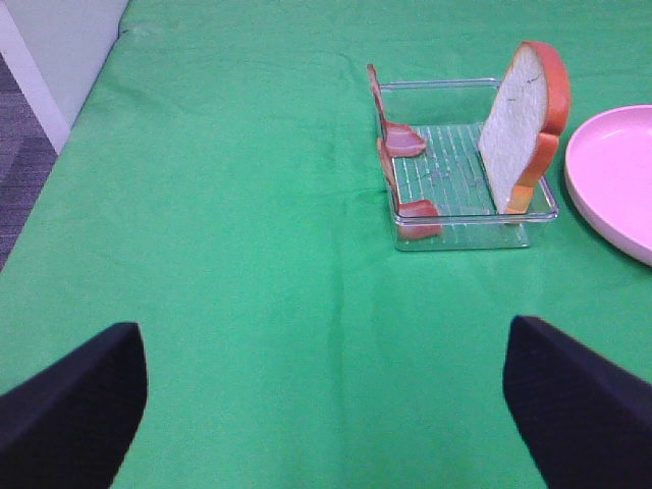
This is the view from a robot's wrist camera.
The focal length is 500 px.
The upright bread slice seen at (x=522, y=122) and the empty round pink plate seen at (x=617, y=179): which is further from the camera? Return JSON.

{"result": "empty round pink plate"}

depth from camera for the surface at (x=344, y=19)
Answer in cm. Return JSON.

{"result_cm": 71.1}

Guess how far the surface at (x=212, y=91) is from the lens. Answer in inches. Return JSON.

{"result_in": 23.8}

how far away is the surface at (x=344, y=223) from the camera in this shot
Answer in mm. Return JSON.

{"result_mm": 463}

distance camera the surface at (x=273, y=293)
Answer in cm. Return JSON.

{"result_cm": 41.5}

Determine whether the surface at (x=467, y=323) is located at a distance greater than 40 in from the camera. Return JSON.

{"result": false}

